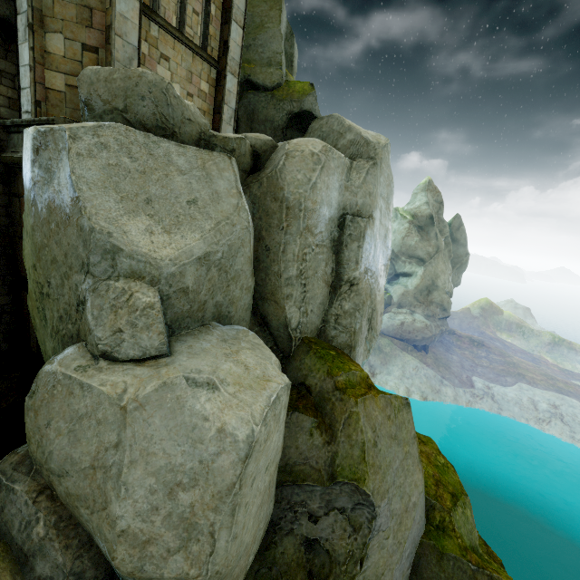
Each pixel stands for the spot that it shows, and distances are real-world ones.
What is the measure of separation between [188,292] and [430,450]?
12552 mm

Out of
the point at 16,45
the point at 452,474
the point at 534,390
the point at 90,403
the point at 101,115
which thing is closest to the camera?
the point at 90,403

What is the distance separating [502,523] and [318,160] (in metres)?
41.9

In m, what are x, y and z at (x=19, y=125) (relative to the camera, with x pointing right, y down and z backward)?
(-7.08, -4.30, -7.59)

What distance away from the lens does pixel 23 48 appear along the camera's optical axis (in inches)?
293

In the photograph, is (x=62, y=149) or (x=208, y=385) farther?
(x=62, y=149)

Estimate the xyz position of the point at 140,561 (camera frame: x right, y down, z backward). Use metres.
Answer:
(-2.23, 4.03, -4.30)

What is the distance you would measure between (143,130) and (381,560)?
41.9ft

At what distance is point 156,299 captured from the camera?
5.43 meters

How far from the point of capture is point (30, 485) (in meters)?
5.06

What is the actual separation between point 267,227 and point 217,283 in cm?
284

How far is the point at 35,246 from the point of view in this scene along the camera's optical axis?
632cm

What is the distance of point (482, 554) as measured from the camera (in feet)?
35.3

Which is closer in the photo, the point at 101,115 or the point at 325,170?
the point at 101,115

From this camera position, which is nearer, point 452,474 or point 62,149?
point 62,149

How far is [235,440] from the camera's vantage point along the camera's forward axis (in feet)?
15.2

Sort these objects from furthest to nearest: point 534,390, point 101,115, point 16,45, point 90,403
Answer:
point 534,390 > point 16,45 > point 101,115 > point 90,403

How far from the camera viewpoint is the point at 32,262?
259 inches

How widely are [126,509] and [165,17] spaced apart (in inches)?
501

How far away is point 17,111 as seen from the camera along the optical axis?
27.3ft

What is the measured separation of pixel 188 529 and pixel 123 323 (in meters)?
3.42

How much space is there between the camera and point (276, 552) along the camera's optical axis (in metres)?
7.84

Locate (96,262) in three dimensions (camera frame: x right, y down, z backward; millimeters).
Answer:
(-3641, -520, -5457)
